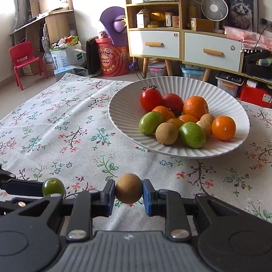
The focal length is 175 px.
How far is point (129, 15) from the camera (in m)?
0.96
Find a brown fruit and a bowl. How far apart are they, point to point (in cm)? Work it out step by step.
Brown fruit: pixel (129, 188), depth: about 12.1 cm
Bowl: pixel (125, 124), depth: about 22.7 cm
Offset across the image: about 5.7 cm
Depth offset = 22.7 - 12.1 = 10.6 cm
Distance = sqrt(offset across the image^2 + depth offset^2) = sqrt(5.7^2 + 10.6^2) = 12.0 cm
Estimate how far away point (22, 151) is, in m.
0.26
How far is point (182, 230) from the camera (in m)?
0.06
